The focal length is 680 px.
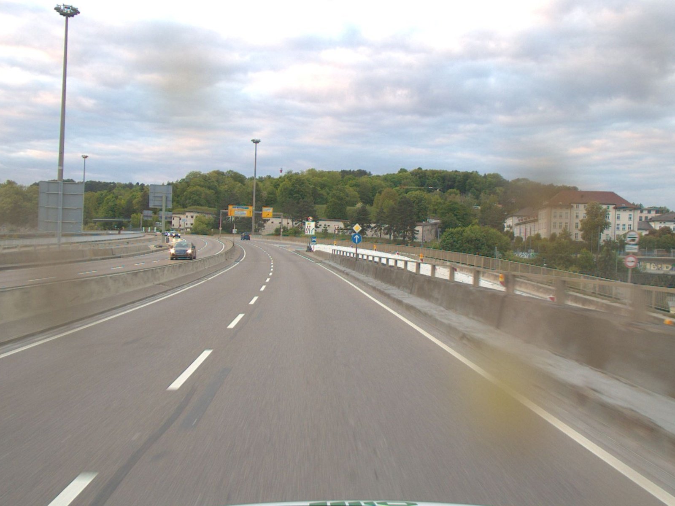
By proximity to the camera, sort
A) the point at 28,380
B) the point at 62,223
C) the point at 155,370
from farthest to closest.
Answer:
the point at 62,223 → the point at 155,370 → the point at 28,380

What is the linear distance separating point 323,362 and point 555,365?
3019 mm

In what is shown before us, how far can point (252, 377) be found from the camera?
8.11 meters

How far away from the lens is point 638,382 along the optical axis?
7.06 meters

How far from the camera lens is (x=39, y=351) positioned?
1010cm

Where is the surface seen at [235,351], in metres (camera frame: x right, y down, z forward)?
(-1.54, 1.41, 10.25)

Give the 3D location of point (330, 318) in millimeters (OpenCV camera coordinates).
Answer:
(-144, 1396, 15315)

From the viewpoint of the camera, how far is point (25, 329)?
38.6 ft

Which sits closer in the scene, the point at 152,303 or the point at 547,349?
the point at 547,349

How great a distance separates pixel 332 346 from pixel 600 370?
4.33 metres

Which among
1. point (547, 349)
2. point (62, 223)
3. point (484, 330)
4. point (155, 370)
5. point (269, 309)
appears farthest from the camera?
point (62, 223)

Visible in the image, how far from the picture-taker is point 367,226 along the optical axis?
131 feet

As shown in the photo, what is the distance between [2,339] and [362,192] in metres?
30.3

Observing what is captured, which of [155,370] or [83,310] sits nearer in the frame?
[155,370]

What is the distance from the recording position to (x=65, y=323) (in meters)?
13.4

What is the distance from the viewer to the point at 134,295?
20236 mm

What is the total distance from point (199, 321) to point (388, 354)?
5.60m

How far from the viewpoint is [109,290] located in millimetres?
19131

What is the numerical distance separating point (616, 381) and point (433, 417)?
2.15m

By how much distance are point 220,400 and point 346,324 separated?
24.6 feet

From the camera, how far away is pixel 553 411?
6.60 metres

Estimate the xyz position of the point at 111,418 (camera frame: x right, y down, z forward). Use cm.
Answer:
(-205, 143, 614)

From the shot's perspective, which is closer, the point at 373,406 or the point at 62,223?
the point at 373,406
